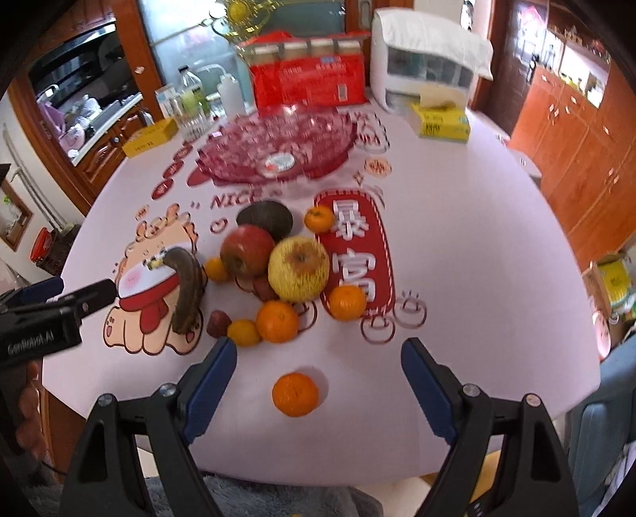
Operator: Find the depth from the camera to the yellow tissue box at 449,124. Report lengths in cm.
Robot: Roughly 40.2 centimeters.
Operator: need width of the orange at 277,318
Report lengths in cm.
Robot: About 4.4 centimeters, judging by the image.
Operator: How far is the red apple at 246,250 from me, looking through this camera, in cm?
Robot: Maybe 25.1 centimeters.
